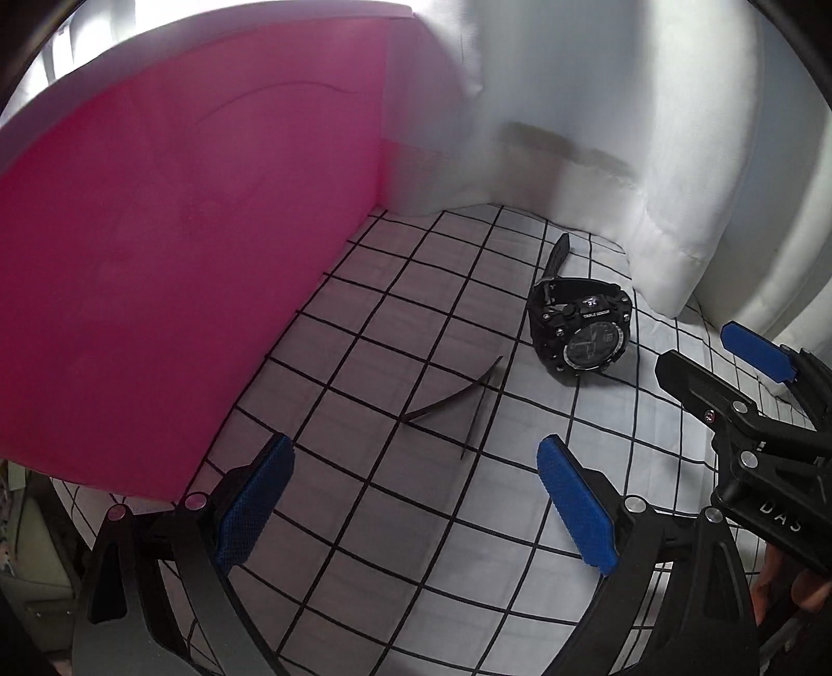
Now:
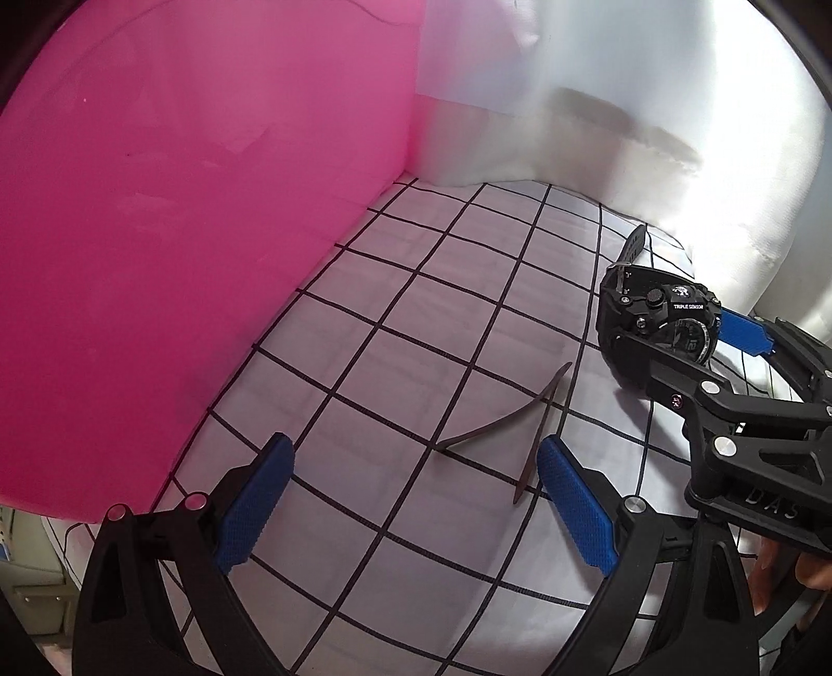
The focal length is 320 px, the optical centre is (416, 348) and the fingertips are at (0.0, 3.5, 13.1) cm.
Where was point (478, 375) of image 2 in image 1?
[433, 369]
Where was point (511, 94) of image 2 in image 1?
[462, 136]
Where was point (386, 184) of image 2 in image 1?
[361, 218]
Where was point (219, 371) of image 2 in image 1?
[239, 376]
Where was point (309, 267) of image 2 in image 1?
[303, 292]
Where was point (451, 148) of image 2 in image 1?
[413, 185]
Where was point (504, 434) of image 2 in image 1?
[452, 409]
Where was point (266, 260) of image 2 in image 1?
[266, 289]
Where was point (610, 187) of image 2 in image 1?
[554, 205]
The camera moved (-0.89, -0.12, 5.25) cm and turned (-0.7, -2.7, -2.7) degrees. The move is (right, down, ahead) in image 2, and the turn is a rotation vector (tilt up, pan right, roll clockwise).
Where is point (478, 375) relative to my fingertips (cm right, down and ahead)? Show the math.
Same point in image 1: (433, 369)
Lens distortion: small
Without the rotation = (433, 369) rotated by (0.7, 2.7, 2.7) degrees = (447, 366)
Shift in x = 447 - 478 = -31 px
Pixels from centre = 447 - 416 = 31 px
Depth = (focal length * move right - pixels from centre * move ahead) / shift = (320 * (-0.89) - 31 * 5.25) / (-31) = (-284.8 - 162.75) / (-31) = -447.55 / (-31) = 14.4 cm
Right of the camera = (x - centre x) * depth / focal length = (478 - 416) * 14.4 / 320 = 2.8 cm
Down from the camera = (y - centre y) * depth / focal length = (375 - 348) * 14.4 / 320 = 1.2 cm
Offset = (right, down, depth) - fingertips = (2.8, 1.2, 14.4) - (0.0, 3.5, 13.1) = (2.8, -2.3, 1.3) cm
Between the fingers? no
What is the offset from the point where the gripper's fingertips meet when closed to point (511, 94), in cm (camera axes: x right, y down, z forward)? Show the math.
Same point in image 1: (462, 136)
Lens distortion: too large to triangulate
Depth ~ 15.1 cm
Right of the camera ~ 6.2 cm
Down from the camera ~ -16.4 cm
Offset = (right, down, depth) - fingertips = (6.2, -16.4, 15.1) - (0.0, 3.5, 13.1) = (6.2, -19.9, 2.0) cm
Between the fingers? no
